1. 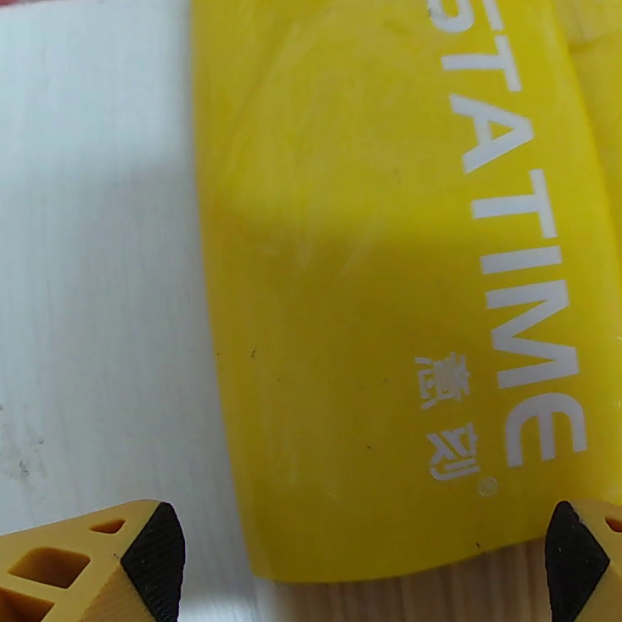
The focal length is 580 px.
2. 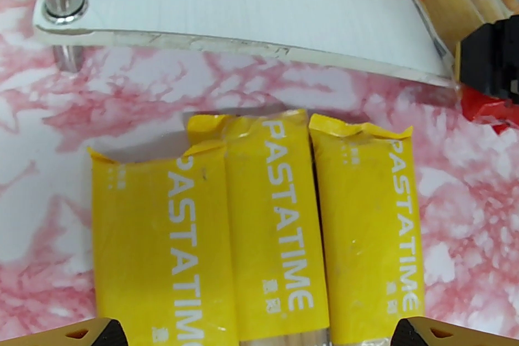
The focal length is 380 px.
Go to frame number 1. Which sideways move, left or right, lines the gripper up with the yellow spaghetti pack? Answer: Right.
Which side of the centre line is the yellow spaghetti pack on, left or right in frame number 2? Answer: Right.
